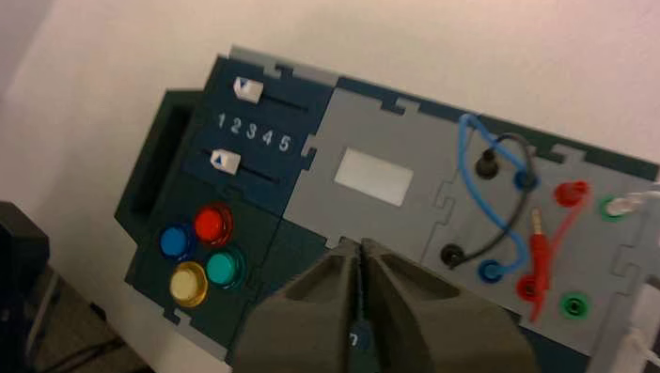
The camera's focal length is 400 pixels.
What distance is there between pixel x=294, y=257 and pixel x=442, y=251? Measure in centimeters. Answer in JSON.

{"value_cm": 9.8}

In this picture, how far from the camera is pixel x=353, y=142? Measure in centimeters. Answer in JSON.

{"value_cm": 27.4}

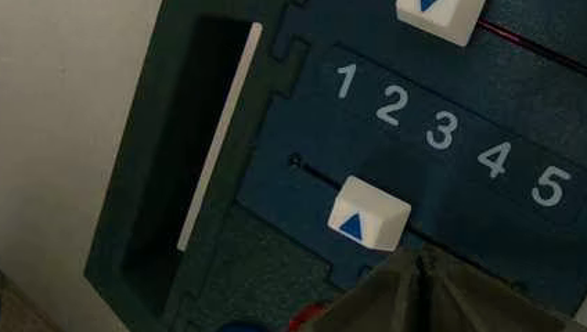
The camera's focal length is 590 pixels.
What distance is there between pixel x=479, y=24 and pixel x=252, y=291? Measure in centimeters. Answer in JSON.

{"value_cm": 10.5}

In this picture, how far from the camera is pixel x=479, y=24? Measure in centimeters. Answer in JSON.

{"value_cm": 13.7}

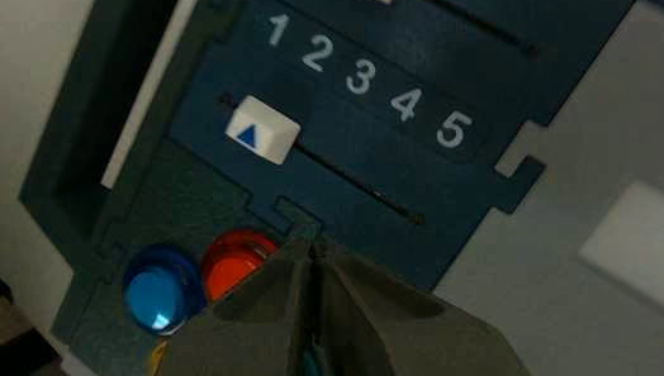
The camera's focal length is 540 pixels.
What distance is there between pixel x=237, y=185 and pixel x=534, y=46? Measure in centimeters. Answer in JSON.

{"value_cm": 9.6}

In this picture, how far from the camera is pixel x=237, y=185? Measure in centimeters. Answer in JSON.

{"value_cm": 17.5}

